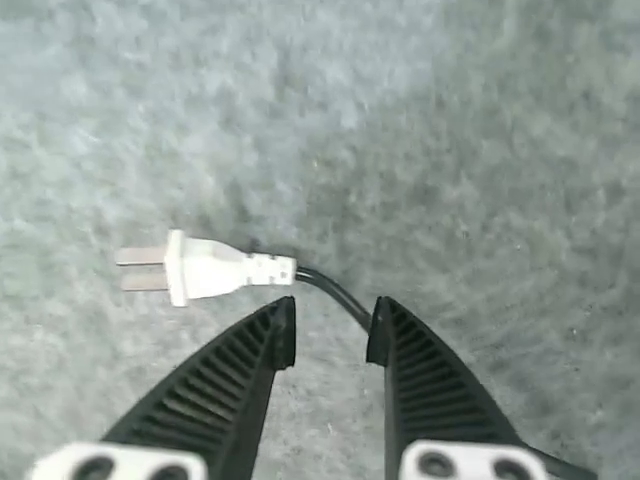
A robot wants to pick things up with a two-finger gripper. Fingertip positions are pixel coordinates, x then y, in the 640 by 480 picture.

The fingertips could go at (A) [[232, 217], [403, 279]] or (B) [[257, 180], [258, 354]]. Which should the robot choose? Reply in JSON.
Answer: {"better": "B", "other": "slips"}

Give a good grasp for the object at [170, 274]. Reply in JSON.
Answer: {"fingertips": [[149, 302], [321, 238]]}

